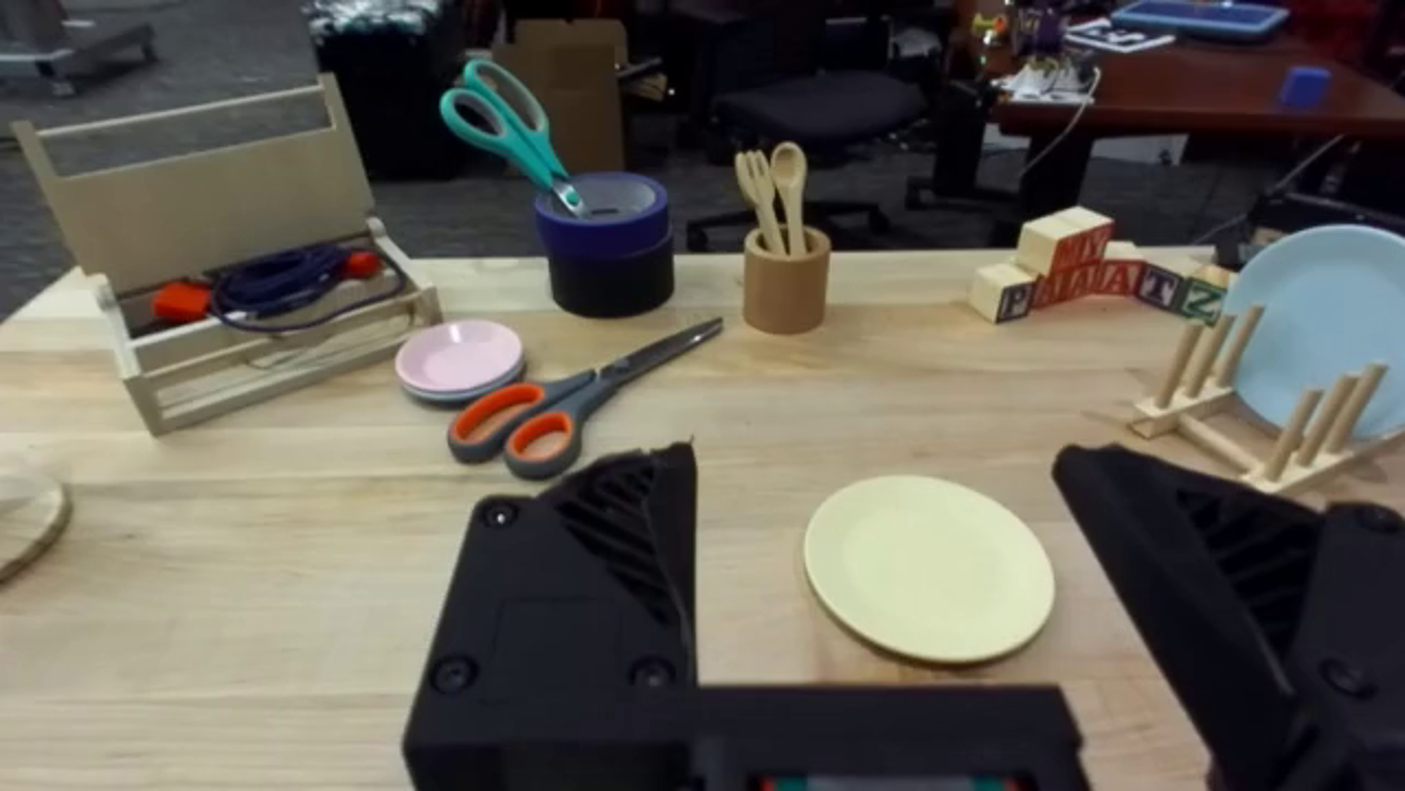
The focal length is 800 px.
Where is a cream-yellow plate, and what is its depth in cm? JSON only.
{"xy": [929, 565], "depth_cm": 38.0}
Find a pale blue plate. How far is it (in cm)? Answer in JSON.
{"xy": [1324, 330], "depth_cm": 43.2}
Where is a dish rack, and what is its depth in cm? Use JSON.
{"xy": [1261, 422], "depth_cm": 47.3}
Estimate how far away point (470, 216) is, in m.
2.849
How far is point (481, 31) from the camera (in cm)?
331.0
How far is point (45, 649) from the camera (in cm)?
35.2
